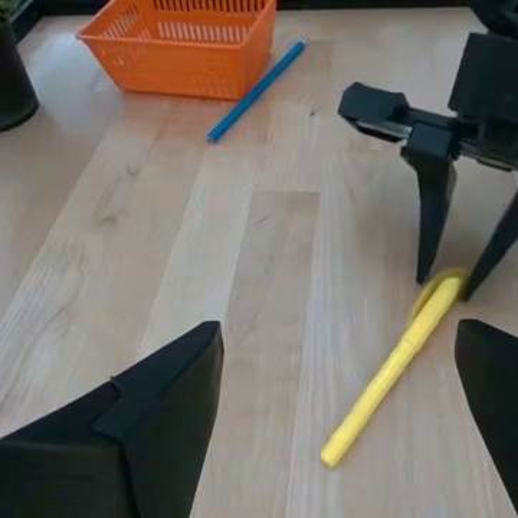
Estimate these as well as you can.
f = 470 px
- If the camera moved only as far as the yellow stick at pixel x=439, y=294 is away, would it still fall short of the blue stick at pixel x=295, y=51?
= yes
- Someone behind the camera has a finger on the yellow stick at pixel x=439, y=294. Should I tell them to slide it left or right to reach the blue stick at pixel x=295, y=51?
= left
- If the yellow stick at pixel x=439, y=294 should be pushed away from the blue stick at pixel x=295, y=51, do the fingers go on its left or right side in the camera image?
= left
- Using top-left origin pixel coordinates, which of the blue stick at pixel x=295, y=51 or the yellow stick at pixel x=439, y=294 has the minimum vertical coordinate?
= the blue stick
- If a loop walks image rows from top to bottom, which of the yellow stick at pixel x=439, y=294 or the blue stick at pixel x=295, y=51 does it hit first?
= the blue stick
